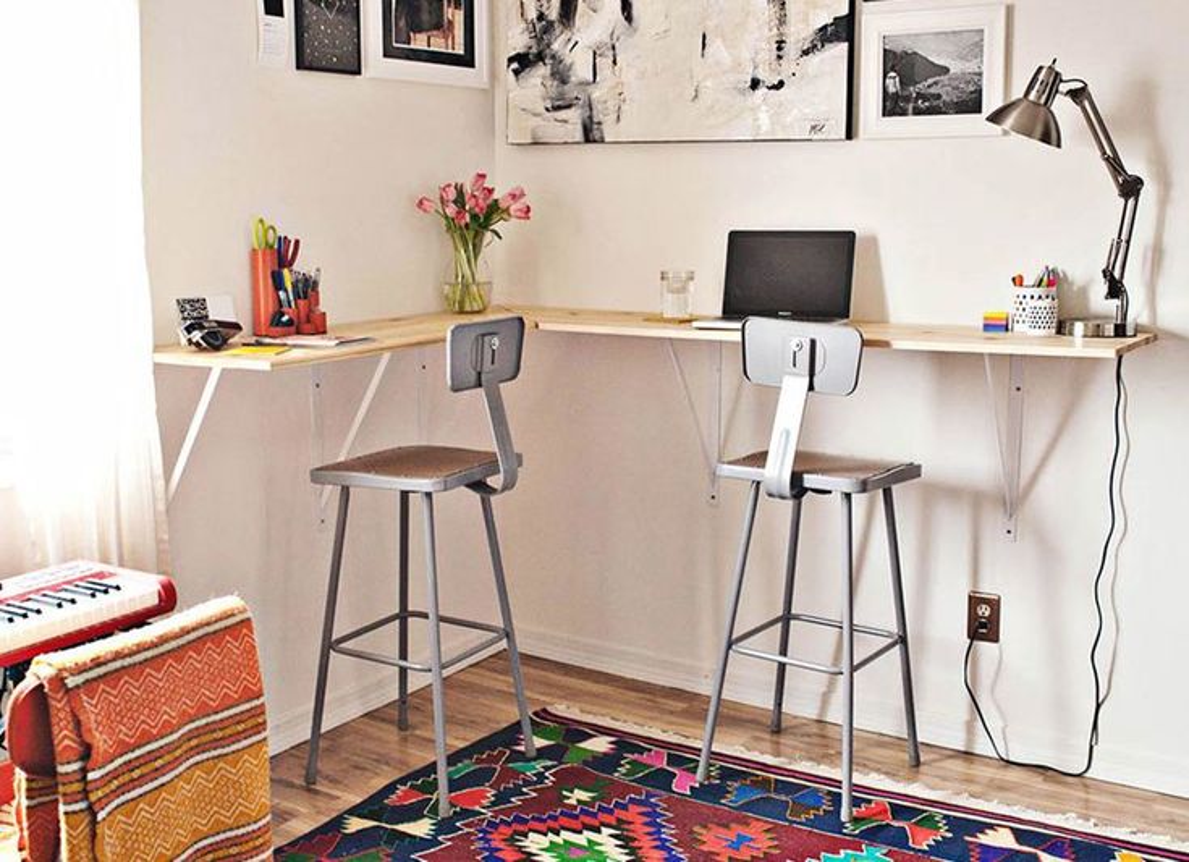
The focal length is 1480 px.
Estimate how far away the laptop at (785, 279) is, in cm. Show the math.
Opposite edges: (694, 325), (856, 234)
Physical span ≈ 44.9 cm
Span in pixels = sqrt((856 - 694)^2 + (325 - 234)^2) = 186 px
Depth = focal length * physical span / span in pixels = 1480 * 44.9 / 186 = 357.3 cm
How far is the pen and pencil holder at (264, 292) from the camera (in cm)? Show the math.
Opposite edges: (263, 248), (266, 335)
Physical span ≈ 19.7 cm
Span in pixels = sqrt((266 - 263)^2 + (335 - 248)^2) = 87 px
Depth = focal length * physical span / span in pixels = 1480 * 19.7 / 87 = 335.1 cm
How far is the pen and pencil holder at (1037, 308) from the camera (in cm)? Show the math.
Opposite edges: (1034, 286), (1034, 335)
Physical span ≈ 10.6 cm
Span in pixels = 335 - 286 = 49 px
Depth = focal length * physical span / span in pixels = 1480 * 10.6 / 49 = 320.2 cm
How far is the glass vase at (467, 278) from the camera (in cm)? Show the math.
Opposite edges: (462, 243), (462, 314)
Physical span ≈ 18.7 cm
Span in pixels = 314 - 243 = 71 px
Depth = focal length * physical span / span in pixels = 1480 * 18.7 / 71 = 389.8 cm
